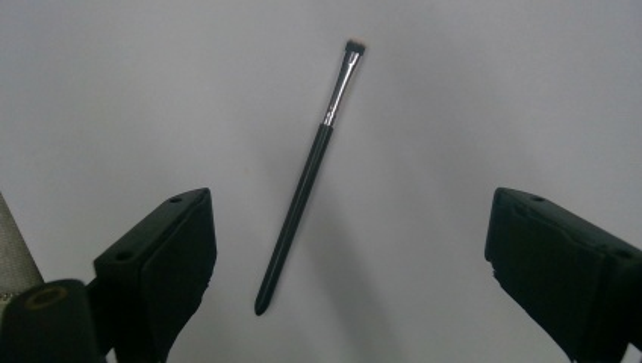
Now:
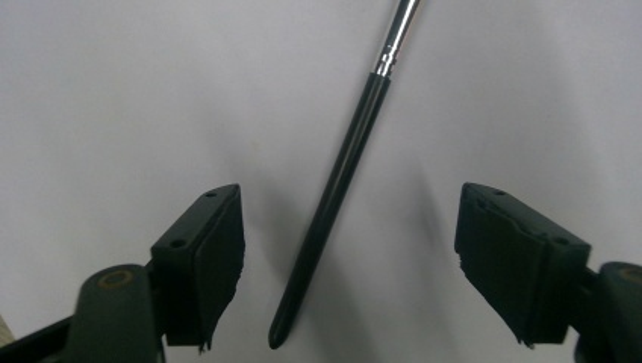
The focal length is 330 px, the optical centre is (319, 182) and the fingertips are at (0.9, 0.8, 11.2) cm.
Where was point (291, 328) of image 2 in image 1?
[272, 297]
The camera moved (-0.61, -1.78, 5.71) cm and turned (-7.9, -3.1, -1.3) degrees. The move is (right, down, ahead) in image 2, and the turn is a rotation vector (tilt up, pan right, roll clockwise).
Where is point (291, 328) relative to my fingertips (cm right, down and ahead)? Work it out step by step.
In image 1: (272, 297)
Lens distortion: small
Corrected for the turn = (272, 297) rotated by (7.9, 3.1, 1.3) degrees = (290, 247)
Parallax in y = 247 − 328 = -81 px
Pixels from centre = 247 − 182 = 65 px
Depth = (focal length × move down − pixels from centre × move ahead) / parallax = (330 × (-1.78) − 65 × 5.71) / (-81) = (-587.4 − 371.15) / (-81) = -958.55 / (-81) = 11.8 cm
Right of the camera = (x − centre x) × depth / focal length = (291 − 319) × 11.8 / 330 = -1.0 cm
Down from the camera = (y − centre y) × depth / focal length = (328 − 182) × 11.8 / 330 = 5.2 cm
Offset = (right, down, depth) − fingertips = (-1.0, 5.2, 11.8) − (0.9, 0.8, 11.2) = (-1.9, 4.4, 0.6) cm
Between the fingers? no
